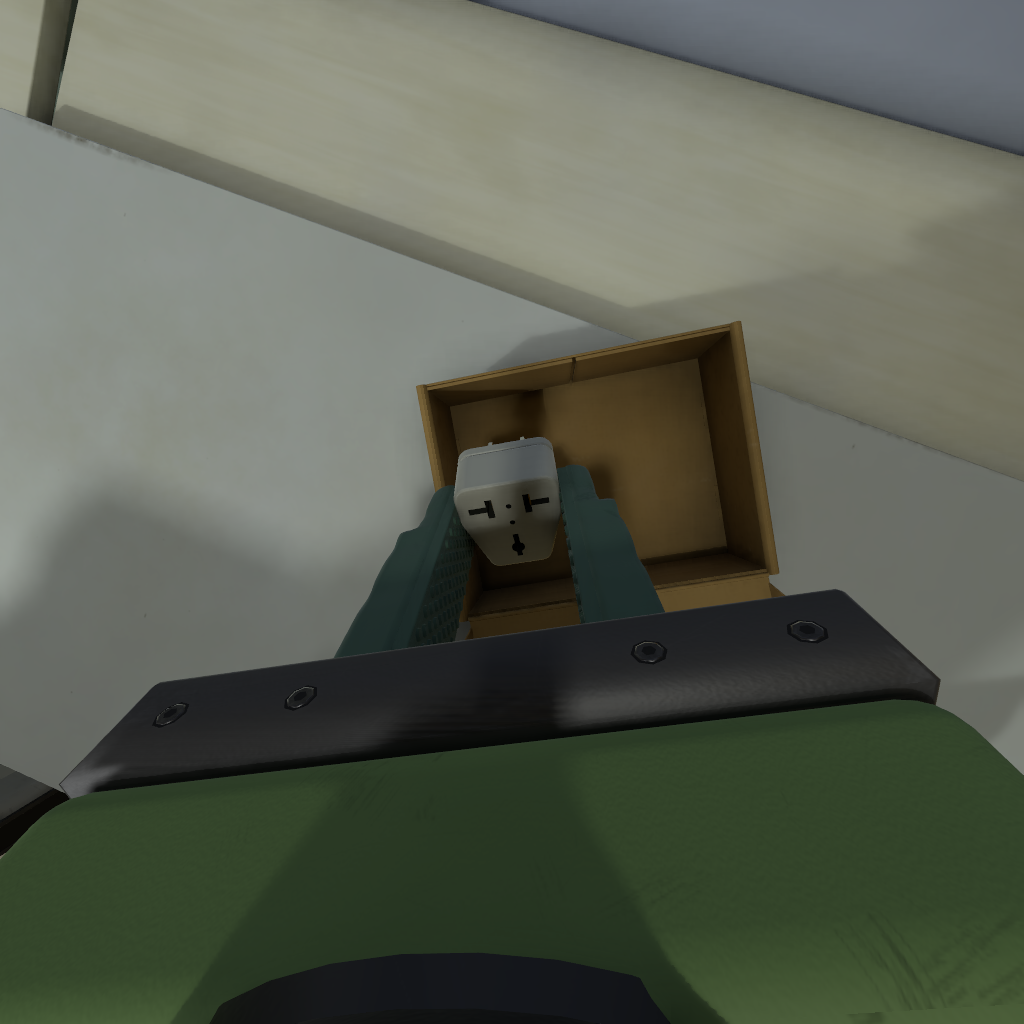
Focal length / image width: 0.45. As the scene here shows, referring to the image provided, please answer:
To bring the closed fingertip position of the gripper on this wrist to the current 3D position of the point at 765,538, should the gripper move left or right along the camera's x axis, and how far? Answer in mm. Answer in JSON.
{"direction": "right", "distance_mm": 129}

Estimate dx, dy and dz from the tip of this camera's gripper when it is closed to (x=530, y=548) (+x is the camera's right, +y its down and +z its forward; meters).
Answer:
(0.006, 0.016, -0.012)

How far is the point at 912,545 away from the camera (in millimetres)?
301

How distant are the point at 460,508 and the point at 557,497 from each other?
0.032 meters

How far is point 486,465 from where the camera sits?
16.6 centimetres

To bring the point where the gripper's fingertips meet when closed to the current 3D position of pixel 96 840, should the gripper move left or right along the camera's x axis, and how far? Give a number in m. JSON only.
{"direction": "left", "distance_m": 0.048}

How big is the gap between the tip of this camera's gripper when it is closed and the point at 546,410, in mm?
144

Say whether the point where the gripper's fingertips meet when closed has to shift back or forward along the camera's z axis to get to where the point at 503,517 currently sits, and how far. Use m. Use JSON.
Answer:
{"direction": "back", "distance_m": 0.021}

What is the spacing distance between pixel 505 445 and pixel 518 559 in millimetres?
41

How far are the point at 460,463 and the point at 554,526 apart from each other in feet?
0.131

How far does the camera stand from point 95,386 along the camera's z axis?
13.44 inches

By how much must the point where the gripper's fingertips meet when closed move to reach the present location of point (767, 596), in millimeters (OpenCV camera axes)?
(129, 46, 64)

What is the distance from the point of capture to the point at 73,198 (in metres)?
0.334

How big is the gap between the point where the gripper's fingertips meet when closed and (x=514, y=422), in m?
0.141

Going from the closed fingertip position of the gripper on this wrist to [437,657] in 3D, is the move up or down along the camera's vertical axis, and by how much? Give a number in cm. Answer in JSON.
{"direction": "down", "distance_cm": 2.5}

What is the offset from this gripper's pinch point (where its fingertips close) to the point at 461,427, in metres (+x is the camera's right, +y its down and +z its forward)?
(-0.034, -0.053, 0.133)

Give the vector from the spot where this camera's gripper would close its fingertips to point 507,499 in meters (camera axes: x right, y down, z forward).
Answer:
(-0.003, -0.001, -0.025)

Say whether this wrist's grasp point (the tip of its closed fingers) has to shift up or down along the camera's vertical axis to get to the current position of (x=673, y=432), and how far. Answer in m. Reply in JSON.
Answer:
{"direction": "up", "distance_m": 0.047}

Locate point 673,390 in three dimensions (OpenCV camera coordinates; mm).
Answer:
(101, -76, 306)

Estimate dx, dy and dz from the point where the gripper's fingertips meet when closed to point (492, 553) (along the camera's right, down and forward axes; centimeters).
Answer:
(-0.8, 1.8, -1.1)
